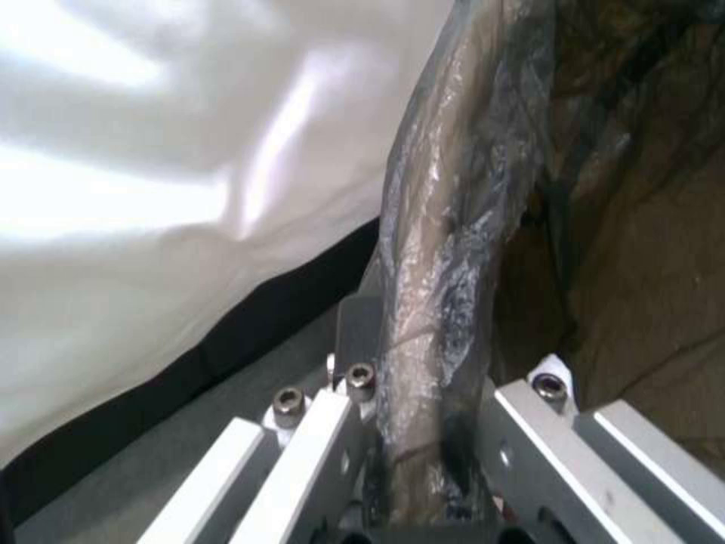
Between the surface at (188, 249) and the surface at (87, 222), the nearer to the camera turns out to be the surface at (87, 222).
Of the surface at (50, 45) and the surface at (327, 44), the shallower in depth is the surface at (50, 45).
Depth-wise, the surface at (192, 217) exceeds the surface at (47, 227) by 0.041 m.
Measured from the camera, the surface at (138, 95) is 0.161 m away.
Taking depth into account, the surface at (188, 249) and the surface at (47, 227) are 0.062 m apart.
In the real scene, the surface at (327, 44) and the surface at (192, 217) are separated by 0.102 m, point to point.
